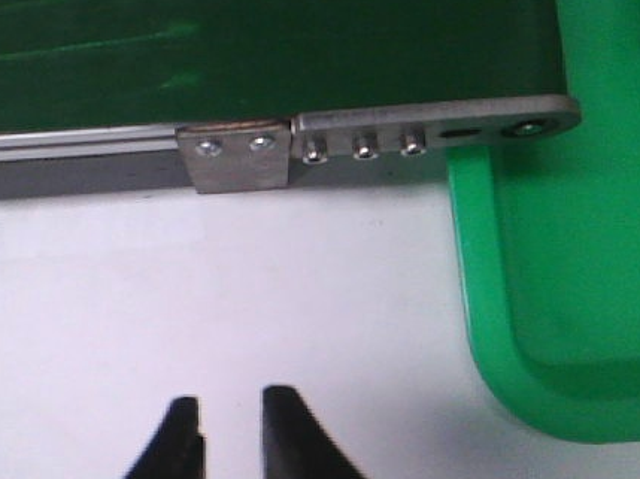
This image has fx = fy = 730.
Input: does the tool need to go right to center on the green plastic tray at (584, 224)
(yes/no)
Output: yes
Input: Along the direction of approach, how far does the green plastic tray at (584, 224) lie ahead of the tips?
Output: 6.2 in
